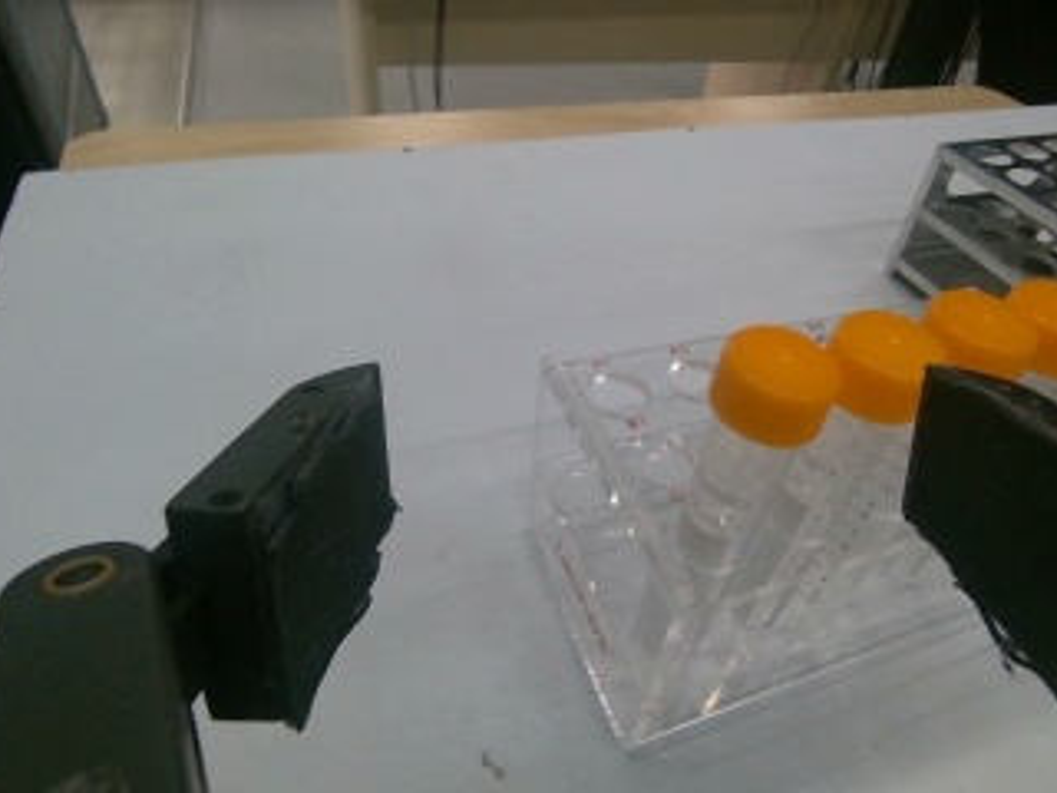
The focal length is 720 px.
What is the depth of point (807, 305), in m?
0.36
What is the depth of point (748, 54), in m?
1.68
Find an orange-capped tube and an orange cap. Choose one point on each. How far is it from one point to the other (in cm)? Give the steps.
Orange-capped tube: pixel (985, 335), depth: about 13.4 cm
Orange cap: pixel (777, 381), depth: about 11.9 cm
Offset across the image: about 4.5 cm
Depth offset = 13.4 - 11.9 = 1.5 cm
Distance = sqrt(offset across the image^2 + depth offset^2) = sqrt(4.5^2 + 1.5^2) = 4.7 cm
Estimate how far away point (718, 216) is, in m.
0.41
